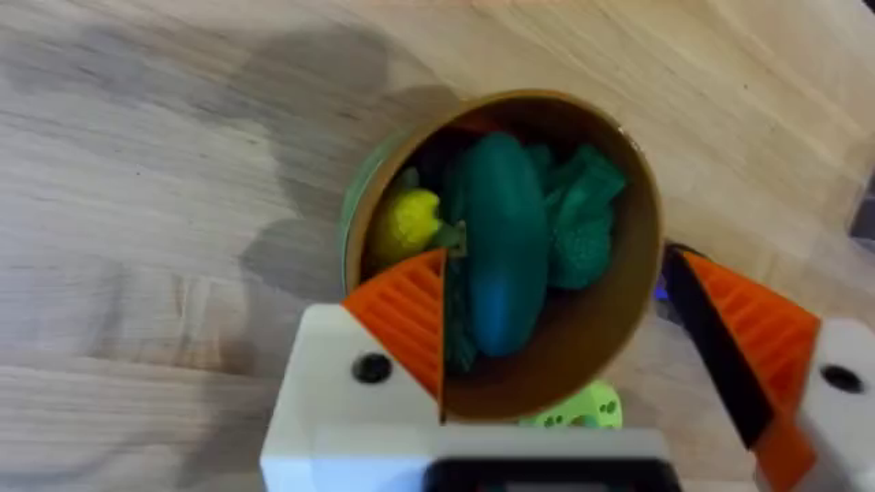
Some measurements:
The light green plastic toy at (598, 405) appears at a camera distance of 14.1 inches.
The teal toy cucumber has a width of 1.2 inches.
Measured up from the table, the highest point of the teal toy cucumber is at 4.4 inches.
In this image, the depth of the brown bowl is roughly 9.7 inches.
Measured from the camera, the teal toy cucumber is 7.3 inches away.
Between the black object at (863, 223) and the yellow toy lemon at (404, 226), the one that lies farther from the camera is the black object.
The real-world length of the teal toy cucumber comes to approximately 3.4 inches.
